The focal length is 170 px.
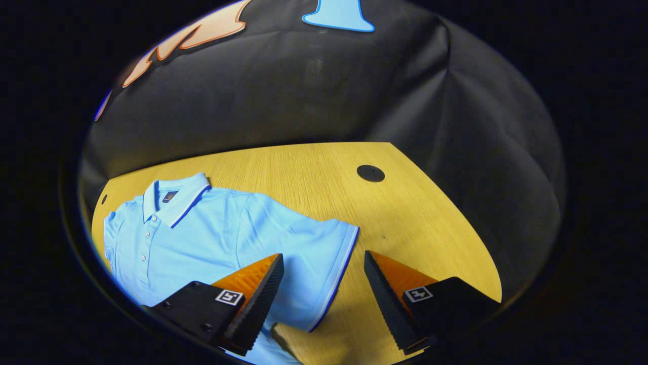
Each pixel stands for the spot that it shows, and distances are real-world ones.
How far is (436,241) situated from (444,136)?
50.3 cm

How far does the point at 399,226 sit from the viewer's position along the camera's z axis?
0.644 feet

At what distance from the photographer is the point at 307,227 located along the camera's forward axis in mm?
188

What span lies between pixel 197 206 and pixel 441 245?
36.4 cm

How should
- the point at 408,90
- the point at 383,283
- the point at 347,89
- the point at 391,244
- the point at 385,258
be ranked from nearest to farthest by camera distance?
the point at 383,283 < the point at 385,258 < the point at 391,244 < the point at 347,89 < the point at 408,90

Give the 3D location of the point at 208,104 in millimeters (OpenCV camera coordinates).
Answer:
(-237, -189, 222)

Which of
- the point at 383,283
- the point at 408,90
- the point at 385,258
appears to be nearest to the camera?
the point at 383,283

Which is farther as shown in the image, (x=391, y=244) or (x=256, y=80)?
(x=256, y=80)

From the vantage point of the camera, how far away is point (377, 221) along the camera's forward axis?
0.663 ft

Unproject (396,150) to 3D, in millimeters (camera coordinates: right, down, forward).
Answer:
(188, -106, 380)

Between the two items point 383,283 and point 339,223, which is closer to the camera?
point 383,283

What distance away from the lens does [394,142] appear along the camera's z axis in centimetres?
45.9

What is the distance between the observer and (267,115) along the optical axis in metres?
0.29

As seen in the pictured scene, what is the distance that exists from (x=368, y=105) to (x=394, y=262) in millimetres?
382

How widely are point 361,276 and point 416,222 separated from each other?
0.406 feet

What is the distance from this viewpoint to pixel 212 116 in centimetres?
24.7

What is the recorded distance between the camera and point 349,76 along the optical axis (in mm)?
271

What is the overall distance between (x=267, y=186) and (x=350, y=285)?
0.627ft

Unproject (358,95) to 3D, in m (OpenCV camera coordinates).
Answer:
(0.080, -0.242, 0.315)

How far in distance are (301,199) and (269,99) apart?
23.9 cm

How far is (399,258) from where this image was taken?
15.9 centimetres

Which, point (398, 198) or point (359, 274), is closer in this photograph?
point (359, 274)

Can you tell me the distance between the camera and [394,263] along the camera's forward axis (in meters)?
0.11
